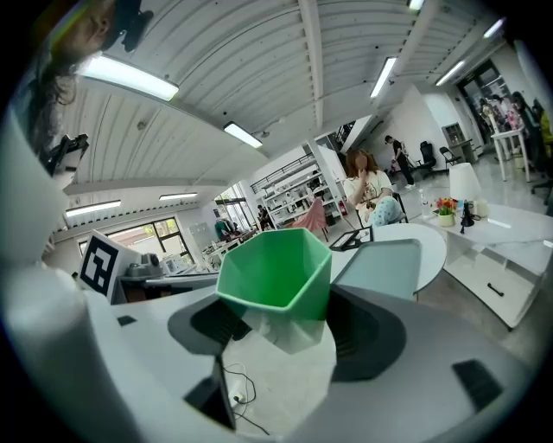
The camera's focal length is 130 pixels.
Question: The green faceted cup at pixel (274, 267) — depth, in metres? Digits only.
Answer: 0.10

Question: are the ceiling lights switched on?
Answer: yes, the ceiling lights are on.

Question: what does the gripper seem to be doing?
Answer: holding a green faceted container

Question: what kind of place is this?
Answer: a large indoor workspace with white tables and shelves

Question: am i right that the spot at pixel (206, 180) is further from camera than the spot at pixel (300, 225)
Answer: Yes

